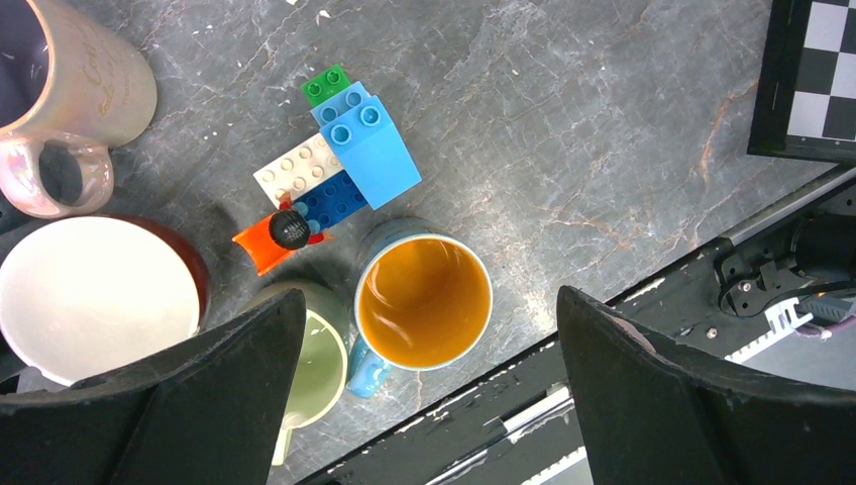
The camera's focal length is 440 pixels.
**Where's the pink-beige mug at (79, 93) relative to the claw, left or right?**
left

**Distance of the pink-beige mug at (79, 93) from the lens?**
around 23.3cm

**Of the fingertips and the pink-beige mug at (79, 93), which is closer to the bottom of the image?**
the fingertips

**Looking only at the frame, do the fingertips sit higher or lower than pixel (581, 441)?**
higher

